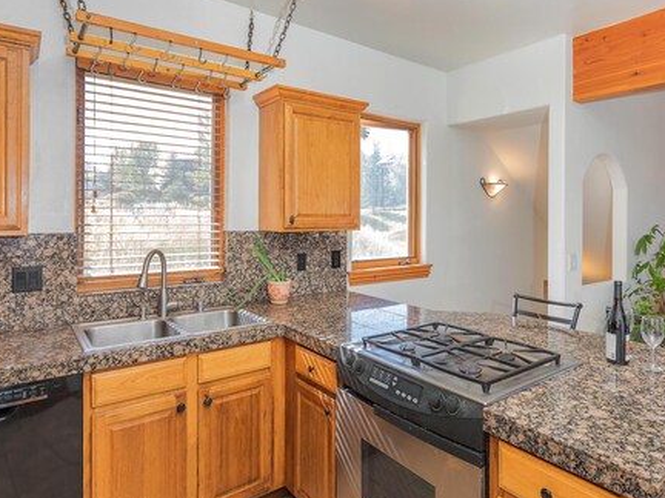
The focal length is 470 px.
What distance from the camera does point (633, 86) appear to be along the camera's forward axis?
8.96 feet

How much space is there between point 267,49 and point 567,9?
72.1 inches

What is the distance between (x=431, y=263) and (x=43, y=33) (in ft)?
9.36

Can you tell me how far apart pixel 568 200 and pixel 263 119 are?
6.89 feet

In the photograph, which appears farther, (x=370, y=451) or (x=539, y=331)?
(x=539, y=331)

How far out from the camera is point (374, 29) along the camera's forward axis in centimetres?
299

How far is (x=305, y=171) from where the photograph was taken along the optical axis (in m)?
2.71

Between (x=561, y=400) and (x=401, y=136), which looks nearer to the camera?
(x=561, y=400)

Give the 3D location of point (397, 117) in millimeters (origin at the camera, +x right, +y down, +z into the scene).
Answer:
(517, -1029, 3548)

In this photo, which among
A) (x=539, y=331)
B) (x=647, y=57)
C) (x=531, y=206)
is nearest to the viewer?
(x=539, y=331)

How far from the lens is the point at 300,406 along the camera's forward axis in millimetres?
2244

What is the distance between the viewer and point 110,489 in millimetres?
1964

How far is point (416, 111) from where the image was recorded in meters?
3.63

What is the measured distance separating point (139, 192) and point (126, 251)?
317 millimetres

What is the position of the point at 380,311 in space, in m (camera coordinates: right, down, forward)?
(0.28, 0.34, 2.61)

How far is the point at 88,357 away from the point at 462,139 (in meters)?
3.18

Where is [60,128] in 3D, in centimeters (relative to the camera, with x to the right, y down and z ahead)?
(-128, -58, 232)

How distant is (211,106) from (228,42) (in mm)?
389

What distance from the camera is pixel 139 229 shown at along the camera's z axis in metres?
2.60

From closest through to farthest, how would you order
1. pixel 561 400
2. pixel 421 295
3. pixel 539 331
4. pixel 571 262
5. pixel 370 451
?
1. pixel 561 400
2. pixel 370 451
3. pixel 539 331
4. pixel 571 262
5. pixel 421 295

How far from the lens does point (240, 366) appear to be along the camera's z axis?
7.31 feet

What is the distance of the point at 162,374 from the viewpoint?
2036mm

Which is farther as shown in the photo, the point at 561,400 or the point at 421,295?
the point at 421,295
